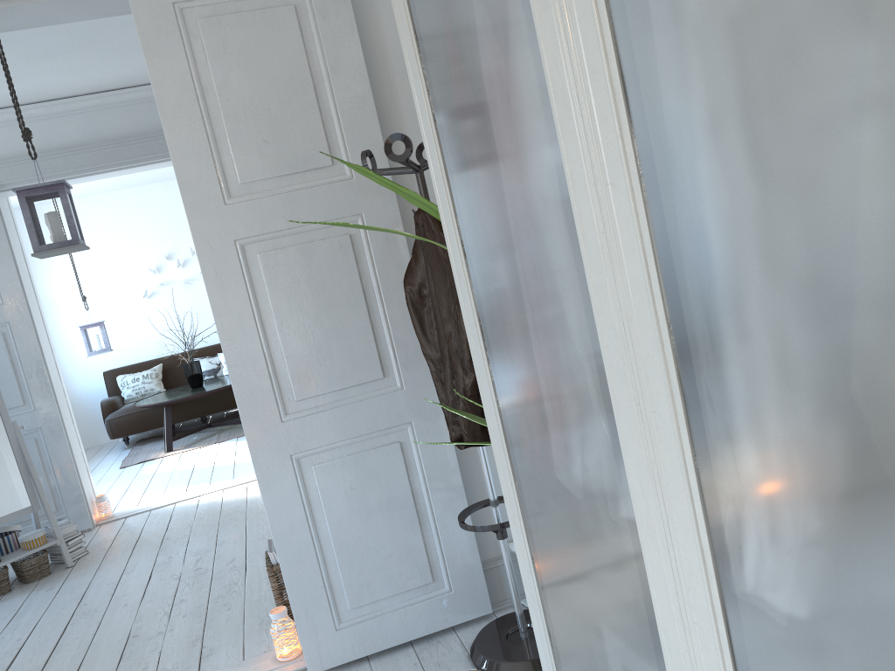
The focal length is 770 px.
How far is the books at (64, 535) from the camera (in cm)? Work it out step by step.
Endpoints: (46, 534), (80, 533)
Physical size ≈ 20.9 cm
Size in the image = √((80 − 46)² + (534 − 533)²) = 34 px
Depth = focal length × physical size / size in the image = 770 × 20.9 / 34 = 473.3 cm
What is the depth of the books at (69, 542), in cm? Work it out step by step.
Endpoints: (47, 549), (85, 544)
Physical size ≈ 22.8 cm
Size in the image = √((85 − 47)² + (549 − 544)²) = 38 px
Depth = focal length × physical size / size in the image = 770 × 22.8 / 38 = 462.0 cm
